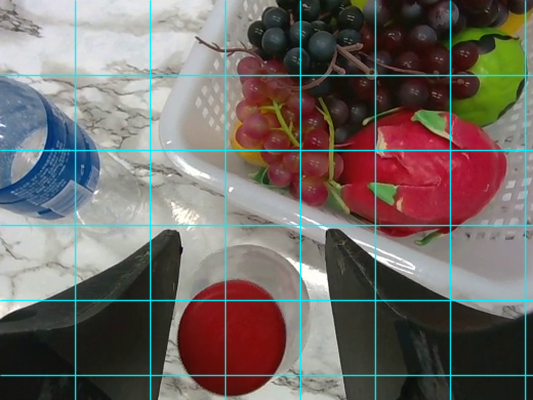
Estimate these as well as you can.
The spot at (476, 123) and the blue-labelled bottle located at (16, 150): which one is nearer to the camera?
the blue-labelled bottle located at (16, 150)
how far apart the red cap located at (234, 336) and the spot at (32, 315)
5.1 centimetres
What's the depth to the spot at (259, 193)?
24.7 centimetres
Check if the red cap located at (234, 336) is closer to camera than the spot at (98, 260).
yes
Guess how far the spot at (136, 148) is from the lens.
36.0 centimetres
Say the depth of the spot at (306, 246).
34.6 centimetres
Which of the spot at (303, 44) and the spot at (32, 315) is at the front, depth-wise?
the spot at (32, 315)
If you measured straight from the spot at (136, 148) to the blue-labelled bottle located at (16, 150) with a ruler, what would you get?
17.7 centimetres
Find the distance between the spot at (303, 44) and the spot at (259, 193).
10.1 centimetres
